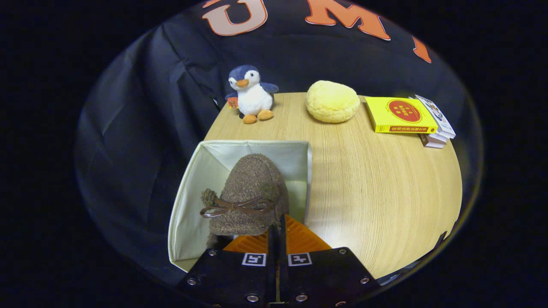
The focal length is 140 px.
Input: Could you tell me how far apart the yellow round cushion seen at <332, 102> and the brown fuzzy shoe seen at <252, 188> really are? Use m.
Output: 0.335 m.
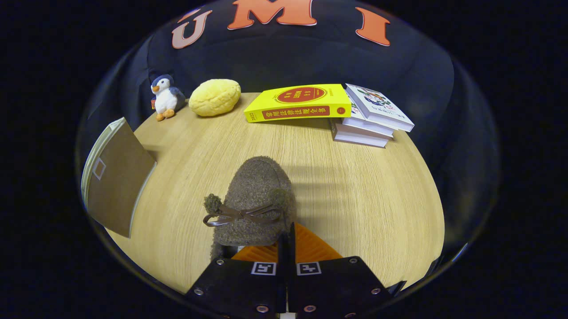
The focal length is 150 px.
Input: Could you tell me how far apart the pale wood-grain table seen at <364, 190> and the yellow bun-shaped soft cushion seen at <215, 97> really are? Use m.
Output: 0.451 m.
